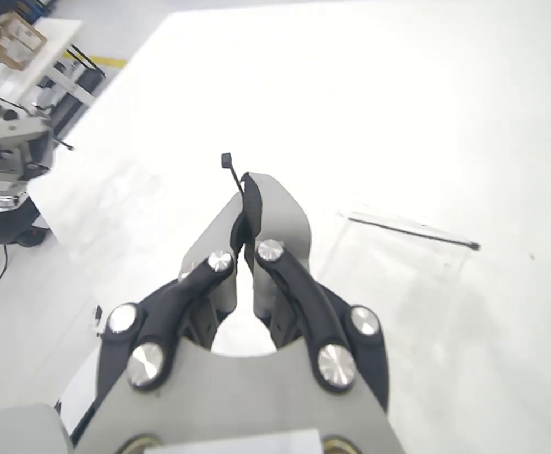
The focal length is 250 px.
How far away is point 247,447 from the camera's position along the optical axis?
0.052m

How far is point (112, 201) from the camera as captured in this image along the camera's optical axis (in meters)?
0.423

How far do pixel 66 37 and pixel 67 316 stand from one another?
135.3 centimetres

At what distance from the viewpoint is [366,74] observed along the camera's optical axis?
0.302 metres

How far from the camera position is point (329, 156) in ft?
0.965

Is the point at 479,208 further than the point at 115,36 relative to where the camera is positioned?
No

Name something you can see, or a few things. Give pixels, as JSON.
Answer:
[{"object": "black plastic zip tie", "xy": [233, 173]}, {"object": "clear plastic tray", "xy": [445, 259]}]

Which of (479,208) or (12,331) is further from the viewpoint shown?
(12,331)

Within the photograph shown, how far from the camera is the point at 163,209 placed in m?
0.374

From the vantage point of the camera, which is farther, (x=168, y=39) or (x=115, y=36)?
(x=115, y=36)

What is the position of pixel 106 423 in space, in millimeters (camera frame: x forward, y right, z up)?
(55, -35, -39)

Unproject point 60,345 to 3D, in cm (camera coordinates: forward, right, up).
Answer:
(112.5, -95.6, -51.2)

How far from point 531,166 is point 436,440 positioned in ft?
0.748

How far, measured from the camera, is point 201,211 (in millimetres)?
345

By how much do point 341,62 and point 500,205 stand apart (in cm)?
25.6

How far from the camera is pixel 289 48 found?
14.44 inches

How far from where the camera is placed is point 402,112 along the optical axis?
273 mm

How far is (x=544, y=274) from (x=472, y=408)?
0.111 metres
